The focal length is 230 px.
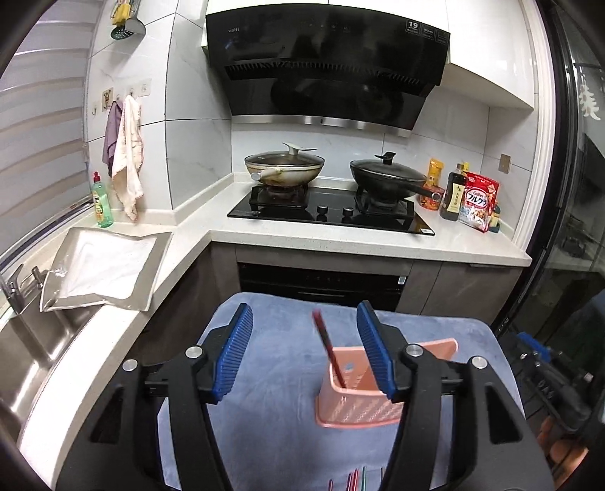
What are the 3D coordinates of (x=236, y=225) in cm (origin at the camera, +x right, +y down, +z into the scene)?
(-22.0, -6.6, 74.0)

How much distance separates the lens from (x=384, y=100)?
2.771 feet

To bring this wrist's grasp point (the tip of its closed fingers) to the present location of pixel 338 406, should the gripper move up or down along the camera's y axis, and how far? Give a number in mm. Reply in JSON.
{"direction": "down", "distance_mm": 167}

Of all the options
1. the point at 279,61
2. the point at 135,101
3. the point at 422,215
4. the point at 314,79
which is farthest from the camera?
the point at 422,215

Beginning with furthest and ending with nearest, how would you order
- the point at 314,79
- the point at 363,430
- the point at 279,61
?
the point at 314,79 → the point at 279,61 → the point at 363,430

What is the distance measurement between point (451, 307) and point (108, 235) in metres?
1.317

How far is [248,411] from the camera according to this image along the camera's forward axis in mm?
292

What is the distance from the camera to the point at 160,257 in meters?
0.534

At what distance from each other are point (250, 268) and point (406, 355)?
2.475 feet

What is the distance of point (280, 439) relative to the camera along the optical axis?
25.5cm

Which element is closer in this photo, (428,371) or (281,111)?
(428,371)

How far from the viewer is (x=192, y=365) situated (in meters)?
0.066

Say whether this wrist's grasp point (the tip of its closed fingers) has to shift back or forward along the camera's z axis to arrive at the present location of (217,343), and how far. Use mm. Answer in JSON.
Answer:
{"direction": "back", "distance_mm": 49}

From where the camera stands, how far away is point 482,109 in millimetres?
874

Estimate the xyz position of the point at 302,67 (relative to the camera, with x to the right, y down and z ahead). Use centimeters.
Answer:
(-0.5, -70.2, 72.2)

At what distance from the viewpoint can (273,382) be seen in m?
0.346

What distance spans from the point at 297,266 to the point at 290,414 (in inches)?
19.77

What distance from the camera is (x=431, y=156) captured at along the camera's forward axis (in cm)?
106.8

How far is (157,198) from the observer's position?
26.47 inches

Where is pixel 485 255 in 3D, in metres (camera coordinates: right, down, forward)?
(0.679, 0.038, 0.672)

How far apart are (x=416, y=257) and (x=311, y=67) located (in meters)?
0.812

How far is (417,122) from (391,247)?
2.580 feet

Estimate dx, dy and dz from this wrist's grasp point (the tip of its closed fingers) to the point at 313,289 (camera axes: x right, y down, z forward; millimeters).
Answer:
(34, 122, 678)

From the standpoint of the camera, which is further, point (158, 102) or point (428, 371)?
point (158, 102)

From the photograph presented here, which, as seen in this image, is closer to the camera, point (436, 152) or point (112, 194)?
point (112, 194)

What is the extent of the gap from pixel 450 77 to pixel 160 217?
144.4cm

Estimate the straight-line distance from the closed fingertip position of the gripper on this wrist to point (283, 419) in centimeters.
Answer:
28.5
